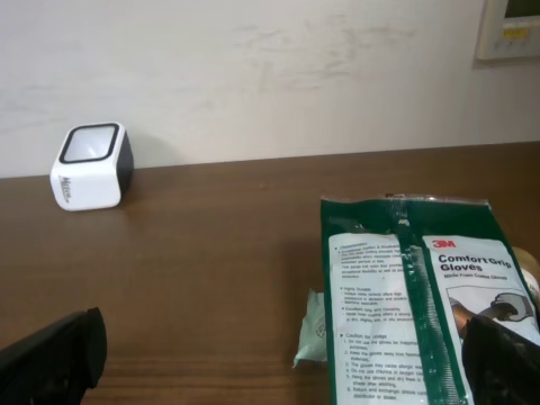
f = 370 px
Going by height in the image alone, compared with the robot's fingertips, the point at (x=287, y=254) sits higher.
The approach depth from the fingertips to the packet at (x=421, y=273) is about 5 inches.
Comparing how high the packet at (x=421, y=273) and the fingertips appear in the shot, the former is higher.
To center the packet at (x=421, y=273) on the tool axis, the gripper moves 4 inches to the right and 3 inches down.
